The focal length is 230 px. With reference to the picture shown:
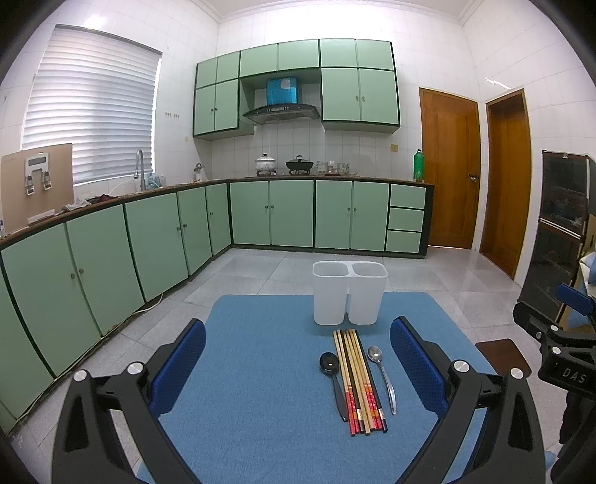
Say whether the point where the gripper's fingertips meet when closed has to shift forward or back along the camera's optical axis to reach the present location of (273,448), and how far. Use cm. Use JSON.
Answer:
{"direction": "forward", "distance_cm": 8.3}

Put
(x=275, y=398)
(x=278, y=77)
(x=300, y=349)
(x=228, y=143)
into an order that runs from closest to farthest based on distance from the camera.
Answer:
(x=275, y=398)
(x=300, y=349)
(x=278, y=77)
(x=228, y=143)

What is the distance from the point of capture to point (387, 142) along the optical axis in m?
2.259

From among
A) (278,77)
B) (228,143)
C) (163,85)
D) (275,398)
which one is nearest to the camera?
(275,398)

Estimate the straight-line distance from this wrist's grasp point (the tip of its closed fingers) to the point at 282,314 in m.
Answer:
0.399

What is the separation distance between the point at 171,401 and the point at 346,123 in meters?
2.400

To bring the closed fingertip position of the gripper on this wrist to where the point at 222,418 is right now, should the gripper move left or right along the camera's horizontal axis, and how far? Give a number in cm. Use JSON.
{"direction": "left", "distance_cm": 10.8}

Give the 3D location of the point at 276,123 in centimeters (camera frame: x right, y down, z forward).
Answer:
(-25.2, -158.2, 245.1)

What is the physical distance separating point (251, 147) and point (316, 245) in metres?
1.489

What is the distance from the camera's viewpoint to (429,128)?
6.769ft

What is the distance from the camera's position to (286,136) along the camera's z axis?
2488 millimetres

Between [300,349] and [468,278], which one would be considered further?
[468,278]

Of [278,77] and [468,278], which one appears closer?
[468,278]

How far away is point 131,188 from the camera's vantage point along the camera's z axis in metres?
1.550

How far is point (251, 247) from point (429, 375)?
8.254 ft

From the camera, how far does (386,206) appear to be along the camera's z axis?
2.040 metres

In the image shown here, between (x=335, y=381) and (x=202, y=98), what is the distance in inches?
116.00

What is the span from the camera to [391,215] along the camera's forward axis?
2.057 metres

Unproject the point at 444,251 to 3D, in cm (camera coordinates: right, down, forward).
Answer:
(178.5, -2.5, 236.7)

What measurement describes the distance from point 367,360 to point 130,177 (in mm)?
2138

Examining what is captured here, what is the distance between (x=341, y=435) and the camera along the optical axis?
23.1 centimetres

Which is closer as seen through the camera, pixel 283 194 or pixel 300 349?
pixel 300 349

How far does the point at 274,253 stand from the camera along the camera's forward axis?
92.81 inches

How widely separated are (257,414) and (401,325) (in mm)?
280

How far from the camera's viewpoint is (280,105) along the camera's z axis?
1.963 m

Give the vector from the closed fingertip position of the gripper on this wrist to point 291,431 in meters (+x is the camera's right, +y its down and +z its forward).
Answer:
(-0.008, 0.207, 0.110)

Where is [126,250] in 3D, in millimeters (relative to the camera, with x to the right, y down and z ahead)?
(-1042, -19, 1113)
